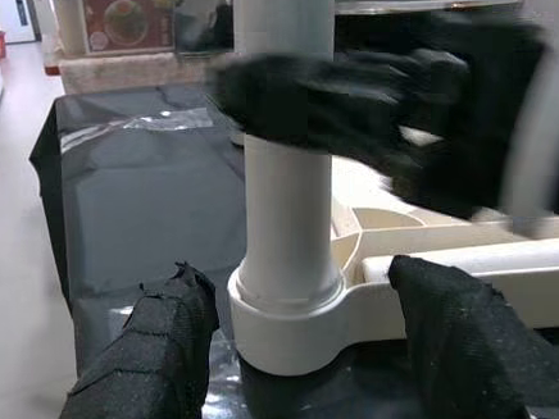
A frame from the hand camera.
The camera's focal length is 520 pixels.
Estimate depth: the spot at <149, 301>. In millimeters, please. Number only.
82
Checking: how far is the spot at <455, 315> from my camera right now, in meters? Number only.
0.078
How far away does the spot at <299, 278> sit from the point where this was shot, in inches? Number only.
8.6
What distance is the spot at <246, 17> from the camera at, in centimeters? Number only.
18.9
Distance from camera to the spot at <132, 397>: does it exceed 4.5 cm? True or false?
True
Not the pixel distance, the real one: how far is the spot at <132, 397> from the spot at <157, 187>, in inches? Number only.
14.9
